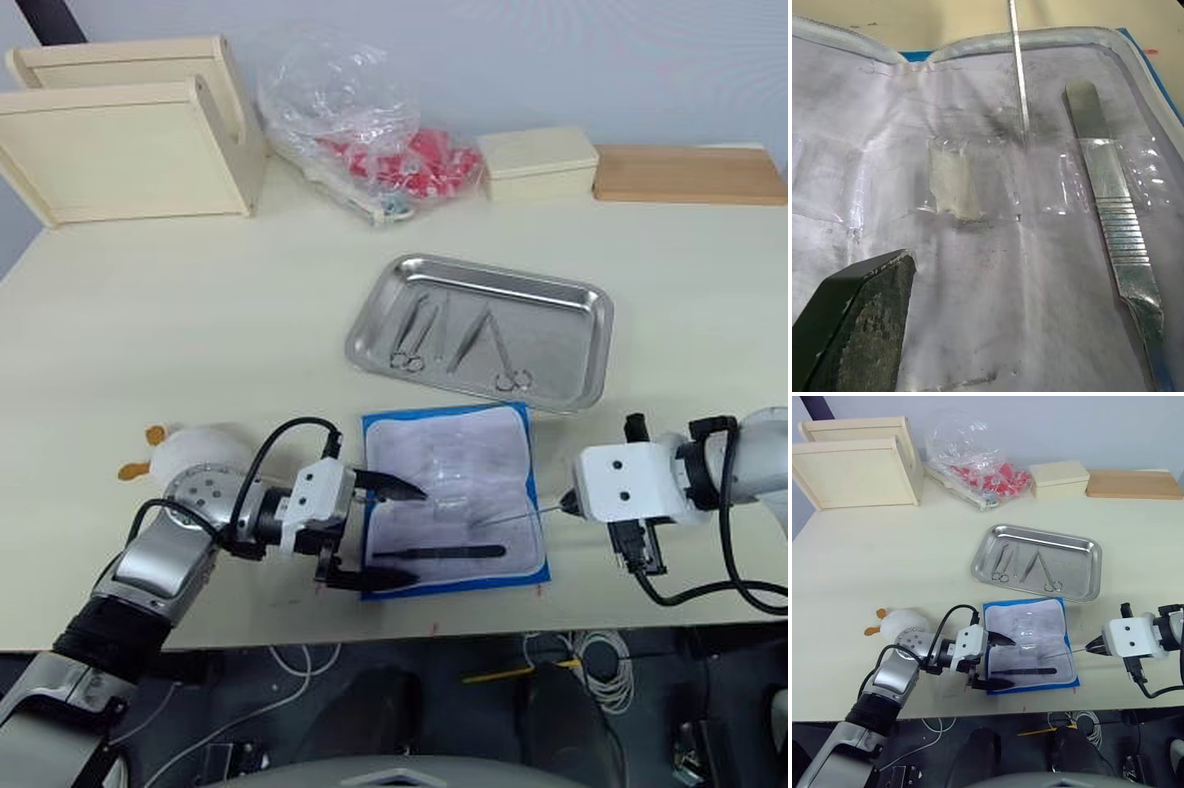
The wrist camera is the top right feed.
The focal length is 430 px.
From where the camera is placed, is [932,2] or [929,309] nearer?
[929,309]

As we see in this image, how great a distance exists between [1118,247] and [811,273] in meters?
0.073

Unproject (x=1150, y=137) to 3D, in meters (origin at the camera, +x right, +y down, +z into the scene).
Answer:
(0.052, -0.019, 0.135)

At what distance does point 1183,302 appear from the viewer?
95 mm

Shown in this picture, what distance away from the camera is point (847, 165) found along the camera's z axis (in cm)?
12.3

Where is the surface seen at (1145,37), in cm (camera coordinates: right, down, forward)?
(7.1, -7.1, 19.2)

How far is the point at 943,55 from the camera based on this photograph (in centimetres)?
17.1

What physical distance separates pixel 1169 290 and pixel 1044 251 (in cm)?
3.1

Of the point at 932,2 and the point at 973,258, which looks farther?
the point at 932,2

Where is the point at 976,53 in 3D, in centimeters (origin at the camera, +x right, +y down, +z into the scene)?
(-0.4, -5.5, 17.2)

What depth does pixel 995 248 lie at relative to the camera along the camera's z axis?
0.351 feet

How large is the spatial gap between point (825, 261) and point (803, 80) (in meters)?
0.074

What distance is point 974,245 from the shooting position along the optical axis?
108mm

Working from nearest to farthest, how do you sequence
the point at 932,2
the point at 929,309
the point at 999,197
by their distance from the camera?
the point at 929,309
the point at 999,197
the point at 932,2

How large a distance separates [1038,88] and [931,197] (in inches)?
2.37

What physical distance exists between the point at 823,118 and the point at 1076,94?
0.082 meters

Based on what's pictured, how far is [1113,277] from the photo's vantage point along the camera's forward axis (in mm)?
100

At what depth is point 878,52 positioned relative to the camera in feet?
0.553

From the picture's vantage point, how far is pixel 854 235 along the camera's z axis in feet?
0.354

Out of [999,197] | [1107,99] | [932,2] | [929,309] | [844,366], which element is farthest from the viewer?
[932,2]

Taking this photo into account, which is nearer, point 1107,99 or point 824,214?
point 824,214

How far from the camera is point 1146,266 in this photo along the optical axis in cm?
10.1

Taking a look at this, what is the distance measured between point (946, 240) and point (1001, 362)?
1.34 inches
